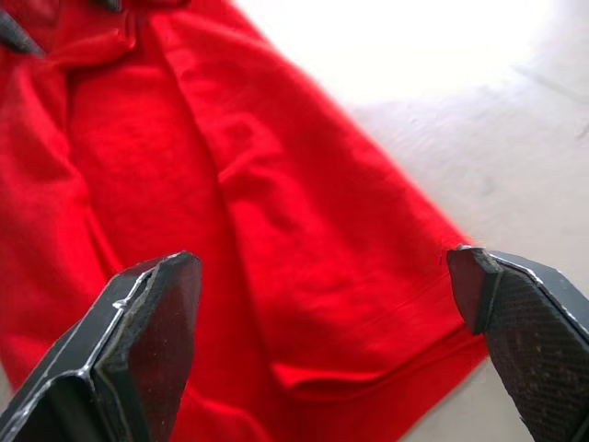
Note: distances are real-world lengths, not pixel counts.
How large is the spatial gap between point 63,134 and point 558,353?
23.2 cm

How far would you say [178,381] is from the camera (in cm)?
7.6

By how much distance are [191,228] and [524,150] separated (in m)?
0.17

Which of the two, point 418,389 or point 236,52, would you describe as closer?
point 418,389

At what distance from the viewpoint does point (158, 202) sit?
0.18m

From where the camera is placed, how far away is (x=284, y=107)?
0.20 metres

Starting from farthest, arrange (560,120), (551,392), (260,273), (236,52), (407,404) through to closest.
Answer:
(236,52), (560,120), (260,273), (407,404), (551,392)

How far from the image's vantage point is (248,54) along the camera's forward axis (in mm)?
226

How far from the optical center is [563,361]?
0.200 feet

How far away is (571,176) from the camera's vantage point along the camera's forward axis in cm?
16.5

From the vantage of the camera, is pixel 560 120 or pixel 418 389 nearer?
pixel 418 389

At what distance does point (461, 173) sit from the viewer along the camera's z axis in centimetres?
16.9

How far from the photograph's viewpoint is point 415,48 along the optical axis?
226 mm

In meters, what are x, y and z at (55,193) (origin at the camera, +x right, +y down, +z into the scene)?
(-0.113, -0.012, 0.169)

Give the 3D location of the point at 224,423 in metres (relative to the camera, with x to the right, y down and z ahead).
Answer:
(-0.023, 0.065, 0.114)

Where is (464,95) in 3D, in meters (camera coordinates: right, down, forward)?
(0.094, -0.069, 0.198)

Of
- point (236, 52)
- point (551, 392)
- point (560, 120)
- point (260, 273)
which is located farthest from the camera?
point (236, 52)

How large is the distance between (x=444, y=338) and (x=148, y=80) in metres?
0.22

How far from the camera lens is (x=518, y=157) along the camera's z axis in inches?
6.81

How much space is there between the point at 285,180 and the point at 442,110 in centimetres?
9.4

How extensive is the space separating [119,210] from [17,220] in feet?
0.14

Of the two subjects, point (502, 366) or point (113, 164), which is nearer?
point (502, 366)

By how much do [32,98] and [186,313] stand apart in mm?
197
